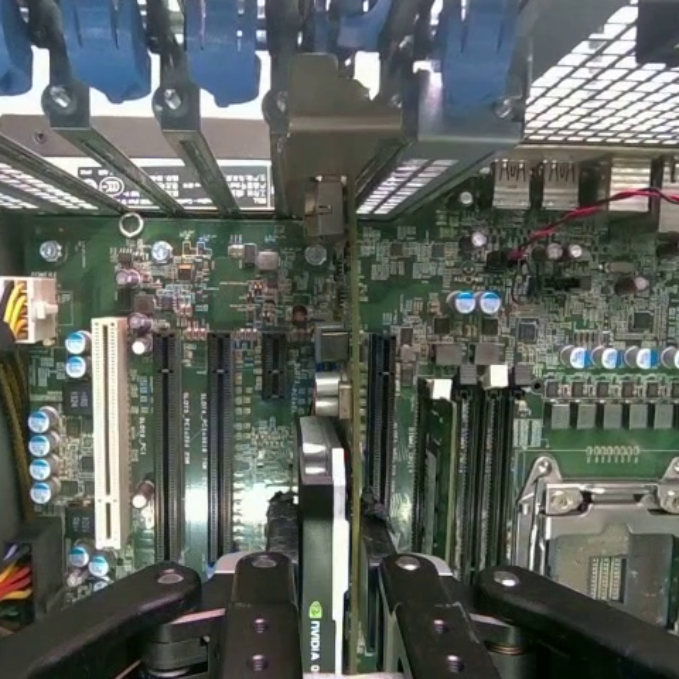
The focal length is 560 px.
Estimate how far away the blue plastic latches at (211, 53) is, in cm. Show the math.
Real span ≈ 1.1 cm
Edge pixels: (187, 53), (256, 53)
Span in the image = 256 − 187 = 69 px
Distance from the camera = focal length × real span ÷ span in the image = 560 × 1.1 ÷ 69 = 8.9 cm
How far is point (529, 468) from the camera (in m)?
0.221
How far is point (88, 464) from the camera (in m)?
0.216
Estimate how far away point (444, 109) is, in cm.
10.3
